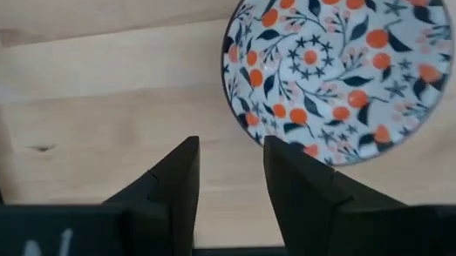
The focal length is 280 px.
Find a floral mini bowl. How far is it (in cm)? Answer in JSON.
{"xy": [338, 50], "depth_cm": 19.1}
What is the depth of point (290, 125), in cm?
18.9
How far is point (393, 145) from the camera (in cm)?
16.1
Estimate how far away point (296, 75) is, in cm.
19.9
